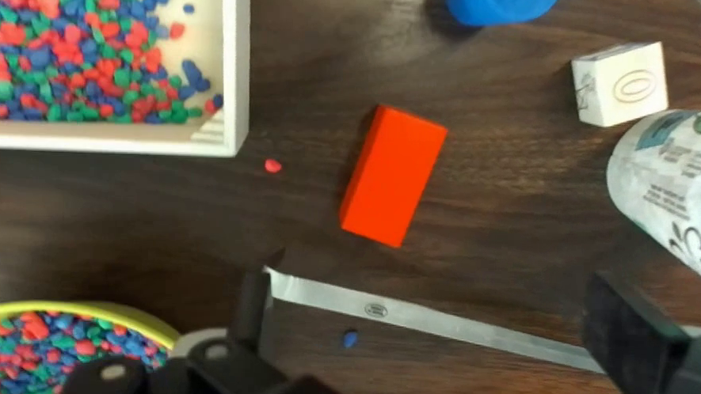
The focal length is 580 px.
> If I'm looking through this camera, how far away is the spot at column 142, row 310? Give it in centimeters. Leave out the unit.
30.4
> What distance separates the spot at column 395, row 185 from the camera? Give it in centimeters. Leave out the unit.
26.5
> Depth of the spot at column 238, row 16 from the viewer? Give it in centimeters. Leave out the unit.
22.3
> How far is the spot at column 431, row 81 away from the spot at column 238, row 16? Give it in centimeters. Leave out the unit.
10.4
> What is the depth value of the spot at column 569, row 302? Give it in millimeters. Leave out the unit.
316
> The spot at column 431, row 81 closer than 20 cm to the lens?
no
